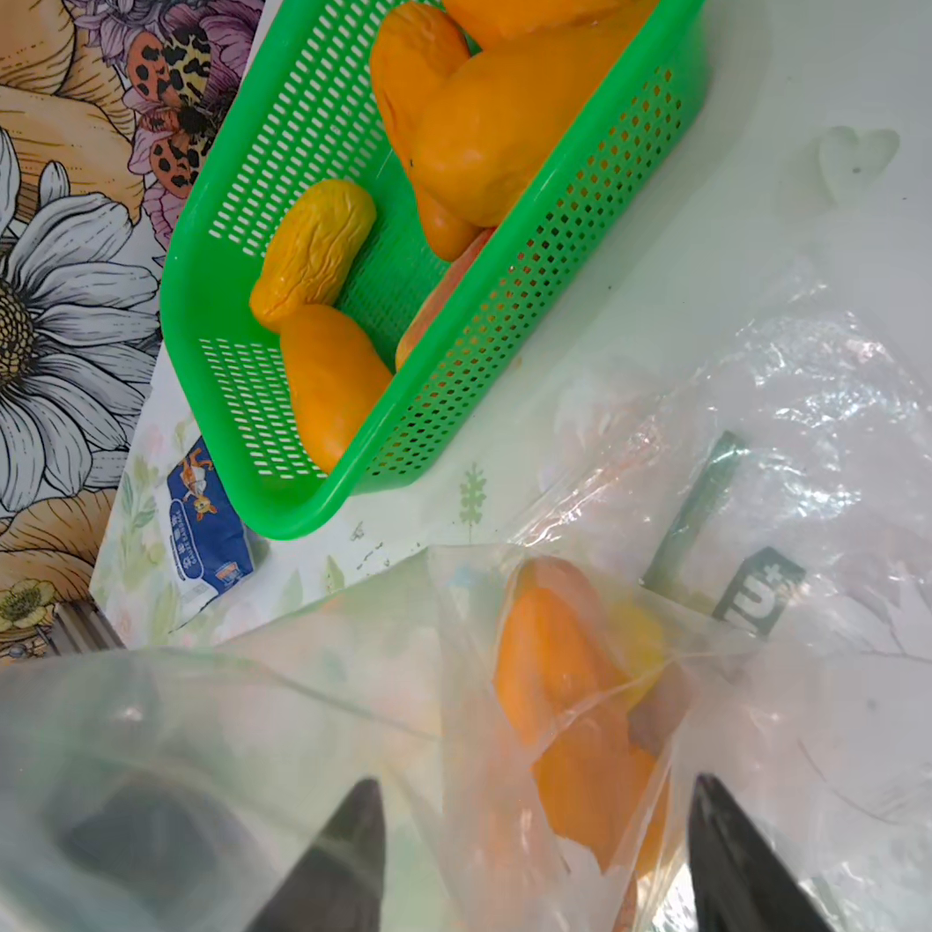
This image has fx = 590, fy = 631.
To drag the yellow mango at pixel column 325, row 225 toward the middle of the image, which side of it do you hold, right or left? right
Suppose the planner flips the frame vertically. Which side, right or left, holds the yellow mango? left
